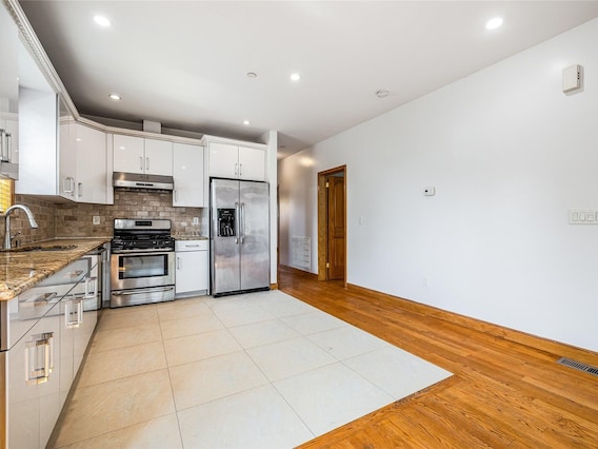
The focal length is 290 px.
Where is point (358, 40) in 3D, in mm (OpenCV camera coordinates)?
(521, -1591, 2458)

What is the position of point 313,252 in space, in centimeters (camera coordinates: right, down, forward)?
(30, 56, 574)

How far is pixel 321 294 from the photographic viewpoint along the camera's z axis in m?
4.46

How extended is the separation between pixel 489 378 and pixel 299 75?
3200mm

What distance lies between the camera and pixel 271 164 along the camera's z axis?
15.8 ft

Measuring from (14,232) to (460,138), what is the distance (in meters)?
4.36

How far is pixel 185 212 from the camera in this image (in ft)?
15.7

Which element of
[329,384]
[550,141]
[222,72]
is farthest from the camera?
[222,72]

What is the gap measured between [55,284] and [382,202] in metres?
3.64

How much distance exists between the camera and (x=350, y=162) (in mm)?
4763

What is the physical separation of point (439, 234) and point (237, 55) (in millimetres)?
2877

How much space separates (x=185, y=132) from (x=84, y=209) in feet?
6.29

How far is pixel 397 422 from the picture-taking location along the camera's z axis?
1.60m

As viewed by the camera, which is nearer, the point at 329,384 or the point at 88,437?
the point at 88,437

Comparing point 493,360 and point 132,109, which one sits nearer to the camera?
point 493,360

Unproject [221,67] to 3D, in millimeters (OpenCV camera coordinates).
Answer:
(-775, -1582, 2926)

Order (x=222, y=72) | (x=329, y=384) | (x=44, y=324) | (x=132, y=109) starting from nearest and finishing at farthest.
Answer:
(x=44, y=324) → (x=329, y=384) → (x=222, y=72) → (x=132, y=109)

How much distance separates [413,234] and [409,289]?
719 mm

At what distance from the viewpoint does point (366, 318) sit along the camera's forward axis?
3.32 meters

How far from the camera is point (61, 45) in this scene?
2.59 metres

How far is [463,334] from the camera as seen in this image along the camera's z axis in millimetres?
2819

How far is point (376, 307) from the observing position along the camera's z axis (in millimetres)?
3782

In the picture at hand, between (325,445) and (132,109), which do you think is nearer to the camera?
(325,445)
